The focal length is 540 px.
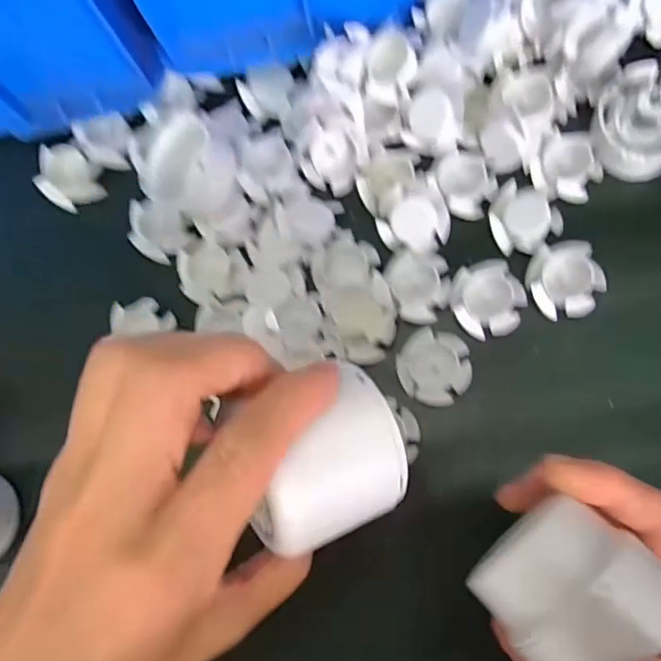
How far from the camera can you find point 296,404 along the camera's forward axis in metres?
0.15

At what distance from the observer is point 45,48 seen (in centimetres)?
34.4

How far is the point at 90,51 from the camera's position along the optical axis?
1.151 ft

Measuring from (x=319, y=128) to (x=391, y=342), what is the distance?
0.13m

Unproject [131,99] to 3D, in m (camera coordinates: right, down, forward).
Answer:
(-0.123, -0.142, 0.379)

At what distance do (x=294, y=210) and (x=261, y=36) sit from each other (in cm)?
10.2

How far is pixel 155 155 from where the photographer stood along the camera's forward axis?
1.171ft

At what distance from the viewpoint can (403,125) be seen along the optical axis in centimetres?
34.9

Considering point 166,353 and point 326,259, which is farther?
point 326,259

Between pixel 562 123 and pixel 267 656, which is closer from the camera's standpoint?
pixel 562 123

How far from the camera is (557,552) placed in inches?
5.92

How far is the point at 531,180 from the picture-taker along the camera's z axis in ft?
1.06

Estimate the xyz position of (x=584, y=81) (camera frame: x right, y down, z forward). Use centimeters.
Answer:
(15.0, -14.3, 32.3)

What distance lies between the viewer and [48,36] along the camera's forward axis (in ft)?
1.11

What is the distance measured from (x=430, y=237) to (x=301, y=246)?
0.08 meters

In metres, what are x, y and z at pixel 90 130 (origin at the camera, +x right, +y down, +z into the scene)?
(-0.151, -0.124, 0.385)

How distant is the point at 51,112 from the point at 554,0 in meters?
0.31

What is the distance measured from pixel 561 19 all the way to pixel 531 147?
0.215ft

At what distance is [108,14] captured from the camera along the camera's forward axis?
0.33m

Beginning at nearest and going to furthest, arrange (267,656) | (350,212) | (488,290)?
(488,290) → (350,212) → (267,656)

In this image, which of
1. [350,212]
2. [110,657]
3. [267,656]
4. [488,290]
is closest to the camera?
[110,657]

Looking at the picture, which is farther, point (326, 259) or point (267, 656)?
point (267, 656)

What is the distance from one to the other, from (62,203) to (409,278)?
23.6 cm
